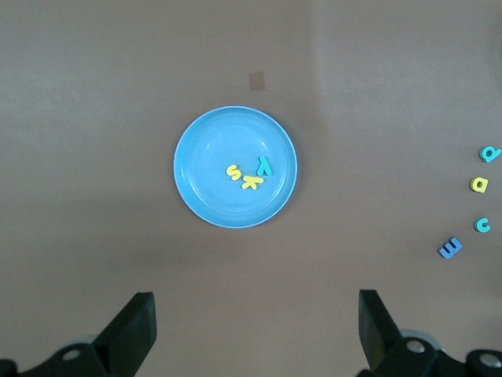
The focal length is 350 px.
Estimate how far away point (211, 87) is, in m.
0.57
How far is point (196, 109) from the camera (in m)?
0.57
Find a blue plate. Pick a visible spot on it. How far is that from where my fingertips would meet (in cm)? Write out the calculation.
Where the fingertips would meet: pixel (258, 297), depth ≈ 16.4 cm
Blue plate: pixel (229, 135), depth ≈ 56.8 cm
Forward = object depth - fingertip depth = 56.8 - 16.4 = 40.4 cm
Right of the fingertips ≈ -7.4 cm
Down from the fingertips ≈ -11.3 cm
Total distance = sqrt(forward^2 + right^2 + down^2) = sqrt(40.4^2 + (-7.4)^2 + (-11.3)^2) = 42.6 cm
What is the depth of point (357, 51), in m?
0.57
